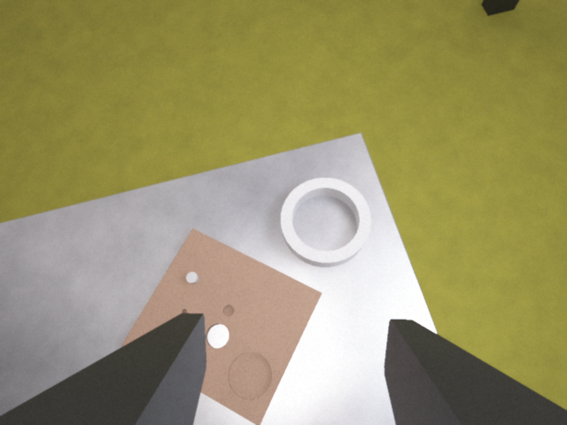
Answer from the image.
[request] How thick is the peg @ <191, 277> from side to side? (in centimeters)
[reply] 1.2
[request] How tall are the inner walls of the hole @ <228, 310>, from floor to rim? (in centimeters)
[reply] 0.4
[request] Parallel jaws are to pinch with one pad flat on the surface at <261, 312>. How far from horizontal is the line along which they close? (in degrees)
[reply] 90
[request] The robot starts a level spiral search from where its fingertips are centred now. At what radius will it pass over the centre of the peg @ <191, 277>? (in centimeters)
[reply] 14.4
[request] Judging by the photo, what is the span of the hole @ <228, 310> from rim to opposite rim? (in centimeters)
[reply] 1.2
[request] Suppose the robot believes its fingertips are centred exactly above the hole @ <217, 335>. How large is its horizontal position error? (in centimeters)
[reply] 9.0
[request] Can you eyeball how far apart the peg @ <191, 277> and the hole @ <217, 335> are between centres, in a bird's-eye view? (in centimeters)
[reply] 6.8
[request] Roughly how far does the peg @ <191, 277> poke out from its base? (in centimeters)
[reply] 0.7
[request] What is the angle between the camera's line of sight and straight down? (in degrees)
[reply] 20
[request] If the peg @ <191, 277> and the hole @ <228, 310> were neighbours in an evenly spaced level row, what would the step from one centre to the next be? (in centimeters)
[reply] 5.5
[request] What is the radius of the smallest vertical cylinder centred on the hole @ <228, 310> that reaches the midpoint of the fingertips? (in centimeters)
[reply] 8.9
